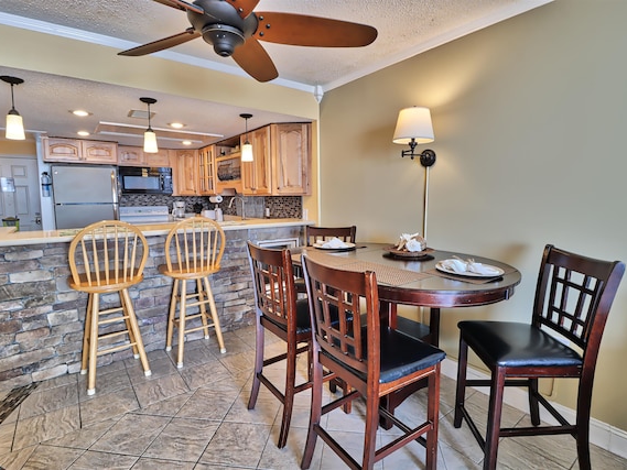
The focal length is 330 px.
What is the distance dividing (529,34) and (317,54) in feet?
4.67

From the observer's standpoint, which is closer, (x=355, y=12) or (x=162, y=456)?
(x=162, y=456)

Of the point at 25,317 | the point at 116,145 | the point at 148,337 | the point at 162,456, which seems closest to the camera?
the point at 162,456

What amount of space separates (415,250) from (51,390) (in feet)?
8.29

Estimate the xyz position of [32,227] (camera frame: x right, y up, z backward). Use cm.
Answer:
(-414, 12, -507)

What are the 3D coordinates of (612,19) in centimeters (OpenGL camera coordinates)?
(143, 103, -156)

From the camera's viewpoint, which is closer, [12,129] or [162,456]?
[162,456]

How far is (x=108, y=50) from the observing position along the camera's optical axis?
2.32 meters

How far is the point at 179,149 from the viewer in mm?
5511

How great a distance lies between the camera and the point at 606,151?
5.28 feet

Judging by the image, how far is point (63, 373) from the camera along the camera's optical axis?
8.00ft

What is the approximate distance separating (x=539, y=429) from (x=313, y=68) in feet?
9.43

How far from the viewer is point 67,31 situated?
219 cm

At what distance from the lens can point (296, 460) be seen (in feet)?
5.27

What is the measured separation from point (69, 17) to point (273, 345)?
104 inches

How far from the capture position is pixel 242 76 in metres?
2.91

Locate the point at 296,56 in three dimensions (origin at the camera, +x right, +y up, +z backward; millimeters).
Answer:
(-126, 1402, -2631)

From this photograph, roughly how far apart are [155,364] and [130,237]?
39.5 inches

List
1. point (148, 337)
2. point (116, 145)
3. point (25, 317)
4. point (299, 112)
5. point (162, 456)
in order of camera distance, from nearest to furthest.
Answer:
point (162, 456), point (25, 317), point (148, 337), point (299, 112), point (116, 145)

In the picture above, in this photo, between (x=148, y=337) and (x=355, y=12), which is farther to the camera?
(x=148, y=337)

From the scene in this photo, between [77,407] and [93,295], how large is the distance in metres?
0.67

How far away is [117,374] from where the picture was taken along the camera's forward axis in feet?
7.94

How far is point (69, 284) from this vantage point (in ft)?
7.11
